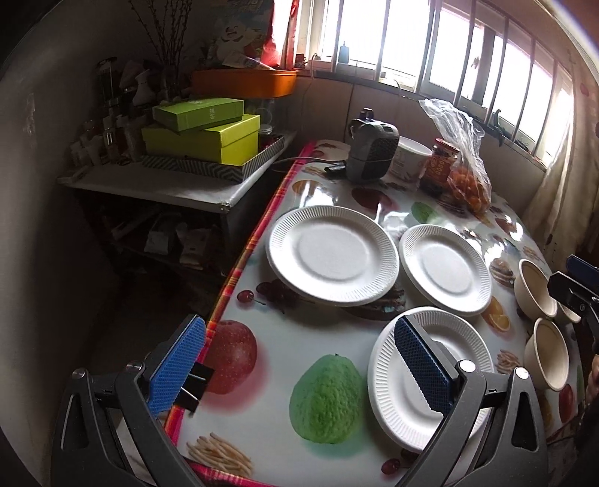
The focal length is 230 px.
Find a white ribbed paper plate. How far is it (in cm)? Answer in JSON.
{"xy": [331, 254], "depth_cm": 30.5}
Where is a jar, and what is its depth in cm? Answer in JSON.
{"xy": [446, 154], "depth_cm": 40.6}
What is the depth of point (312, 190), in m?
0.416
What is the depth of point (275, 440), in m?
0.150
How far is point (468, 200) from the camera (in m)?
0.457
